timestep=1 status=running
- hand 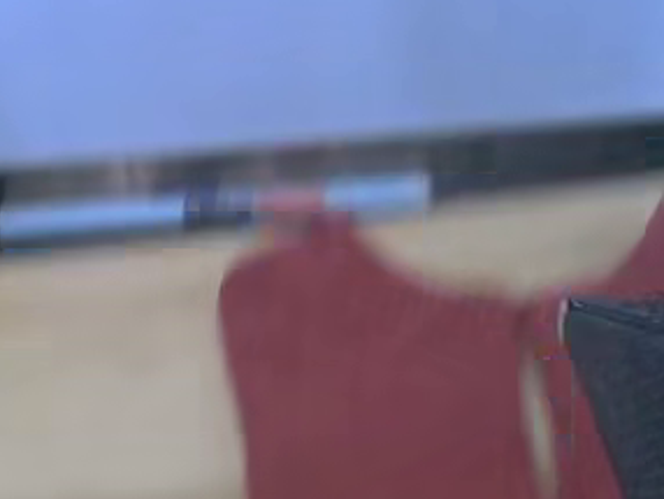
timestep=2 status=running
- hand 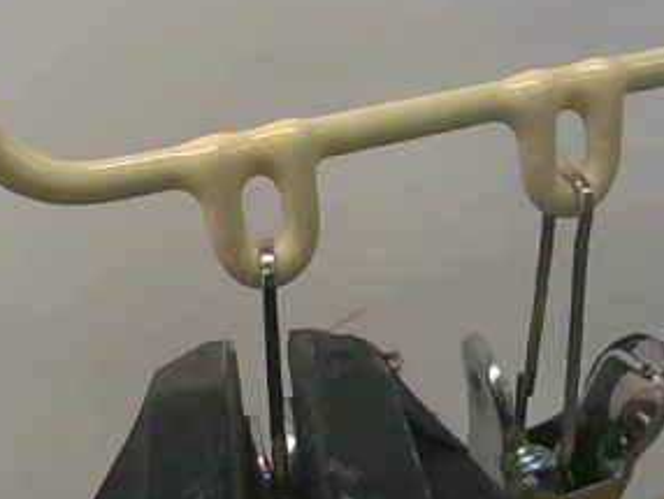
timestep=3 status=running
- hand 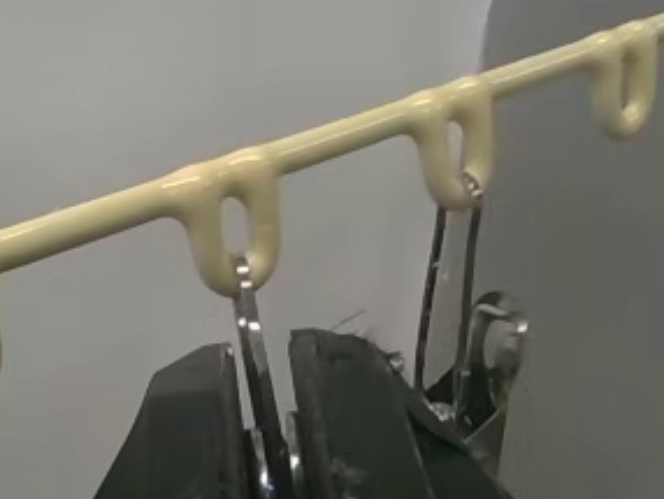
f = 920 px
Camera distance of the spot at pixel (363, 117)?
6.0 in.

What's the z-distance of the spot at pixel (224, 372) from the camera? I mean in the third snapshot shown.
3.7 in.

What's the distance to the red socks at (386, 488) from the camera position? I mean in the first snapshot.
10.5 in.

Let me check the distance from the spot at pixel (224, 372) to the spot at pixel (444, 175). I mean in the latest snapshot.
3.3 in.

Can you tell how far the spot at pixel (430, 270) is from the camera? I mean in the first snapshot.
12.6 in.

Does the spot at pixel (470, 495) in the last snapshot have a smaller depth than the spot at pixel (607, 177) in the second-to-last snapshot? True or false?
True.

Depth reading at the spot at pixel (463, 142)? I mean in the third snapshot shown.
6.8 in.

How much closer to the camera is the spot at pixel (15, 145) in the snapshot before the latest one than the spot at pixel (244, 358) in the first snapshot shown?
7.0 in.

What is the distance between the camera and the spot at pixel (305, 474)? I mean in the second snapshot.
3.0 in.

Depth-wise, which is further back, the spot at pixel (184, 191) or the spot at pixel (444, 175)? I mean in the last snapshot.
The spot at pixel (444, 175).

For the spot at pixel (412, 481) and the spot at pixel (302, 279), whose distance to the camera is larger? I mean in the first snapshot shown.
The spot at pixel (302, 279).

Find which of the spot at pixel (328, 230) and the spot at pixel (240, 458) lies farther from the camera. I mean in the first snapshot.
The spot at pixel (328, 230).

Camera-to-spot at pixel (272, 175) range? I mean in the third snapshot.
5.2 in.

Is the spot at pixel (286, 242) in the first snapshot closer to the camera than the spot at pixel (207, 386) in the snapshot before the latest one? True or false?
False.

